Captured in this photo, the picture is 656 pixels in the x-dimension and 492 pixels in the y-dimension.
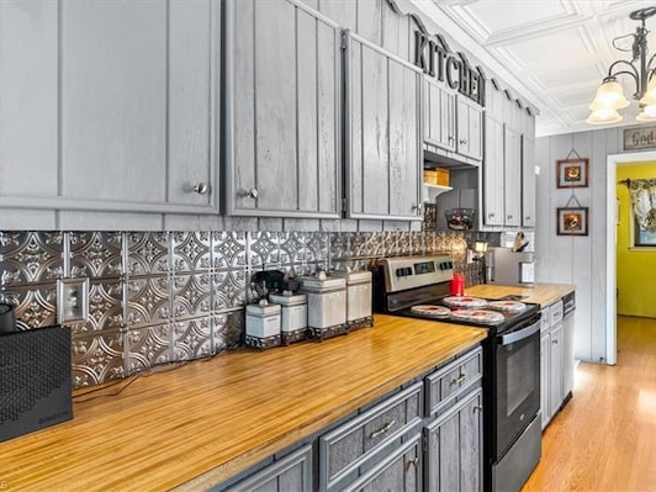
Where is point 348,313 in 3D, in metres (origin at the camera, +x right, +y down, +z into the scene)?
(0.09, 0.29, 1.94)

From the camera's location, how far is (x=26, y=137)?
983mm

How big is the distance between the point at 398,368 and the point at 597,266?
4.09 m

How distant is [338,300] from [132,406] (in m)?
0.88

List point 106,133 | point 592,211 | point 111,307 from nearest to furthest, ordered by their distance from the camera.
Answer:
1. point 106,133
2. point 111,307
3. point 592,211

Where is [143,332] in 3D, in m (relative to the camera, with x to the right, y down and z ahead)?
(-0.59, 0.28, 1.47)

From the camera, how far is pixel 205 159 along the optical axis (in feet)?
4.28

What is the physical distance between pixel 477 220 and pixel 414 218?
3.21 ft

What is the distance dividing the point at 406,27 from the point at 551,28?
0.93 meters

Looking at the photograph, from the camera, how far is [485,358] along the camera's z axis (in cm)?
204

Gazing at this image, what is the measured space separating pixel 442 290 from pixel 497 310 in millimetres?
440

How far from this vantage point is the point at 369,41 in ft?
6.34

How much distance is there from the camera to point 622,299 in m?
7.03

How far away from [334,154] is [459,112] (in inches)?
49.0

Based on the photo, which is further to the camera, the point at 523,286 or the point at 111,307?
the point at 523,286

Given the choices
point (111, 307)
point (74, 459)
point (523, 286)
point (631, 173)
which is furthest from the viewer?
point (631, 173)

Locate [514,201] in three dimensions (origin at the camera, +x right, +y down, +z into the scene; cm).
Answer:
(148, -35, 347)

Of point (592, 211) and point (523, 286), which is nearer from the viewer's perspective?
point (523, 286)

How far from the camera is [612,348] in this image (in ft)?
14.9

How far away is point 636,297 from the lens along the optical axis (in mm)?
6879

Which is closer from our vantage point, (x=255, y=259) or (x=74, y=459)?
(x=74, y=459)

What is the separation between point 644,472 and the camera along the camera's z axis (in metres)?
2.49

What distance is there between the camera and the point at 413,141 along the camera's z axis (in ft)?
7.22
